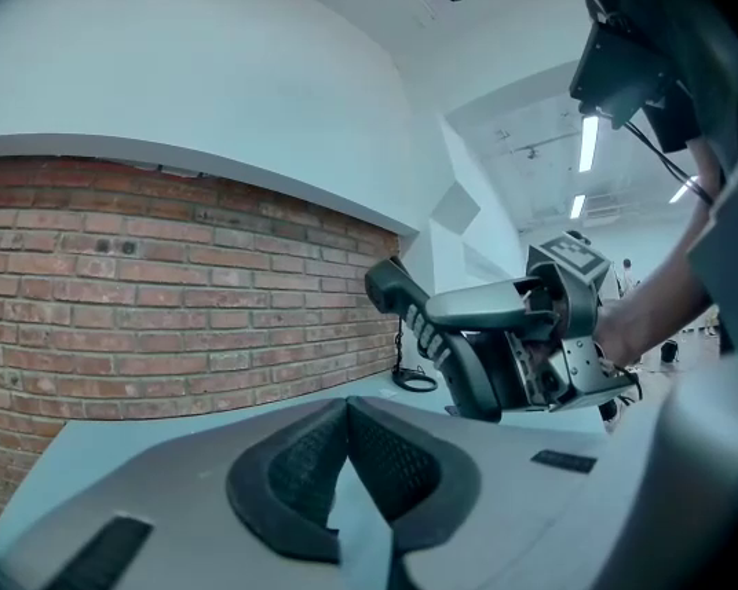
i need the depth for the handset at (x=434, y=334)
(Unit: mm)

around 171 mm

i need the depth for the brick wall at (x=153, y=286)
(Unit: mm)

around 360 mm

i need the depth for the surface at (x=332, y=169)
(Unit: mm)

around 620 mm

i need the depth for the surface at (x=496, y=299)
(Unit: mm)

around 147 mm

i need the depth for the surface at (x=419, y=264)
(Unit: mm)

around 1007 mm

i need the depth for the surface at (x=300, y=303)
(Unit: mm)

around 667 mm

